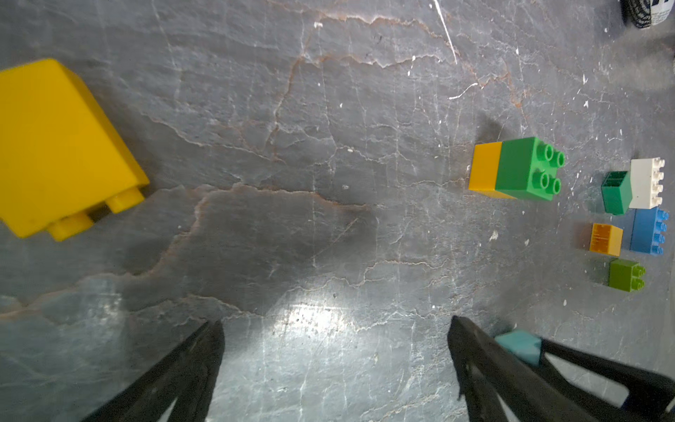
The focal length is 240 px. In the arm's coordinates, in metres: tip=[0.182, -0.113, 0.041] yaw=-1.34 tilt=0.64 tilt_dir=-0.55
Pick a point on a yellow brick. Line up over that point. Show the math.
Yellow brick: pixel (62, 146)
Where the gripper would land: (309, 304)
Offset right in the picture ≈ -0.082 m
Offset up in the picture ≈ 0.067 m
Picture right, in the arm's axes = (cos(yaw), sin(yaw)) = (cos(-1.34), sin(-1.34)) = (0.229, -0.973)
Picture up, in the arm's axes = (-sin(yaw), cos(yaw)) = (0.973, 0.229)
Move = offset right × picture right + offset up × picture up = -0.082 × (0.229, -0.973) + 0.067 × (0.973, 0.229) = (0.046, 0.095) m
Target = tip + move = (0.182, -0.113) + (0.046, 0.095) = (0.228, -0.018) m
Length of the move = √(0.046² + 0.095²) = 0.106 m
Lined up to begin with (within 0.02 m)? 0.106 ≥ 0.02, so no
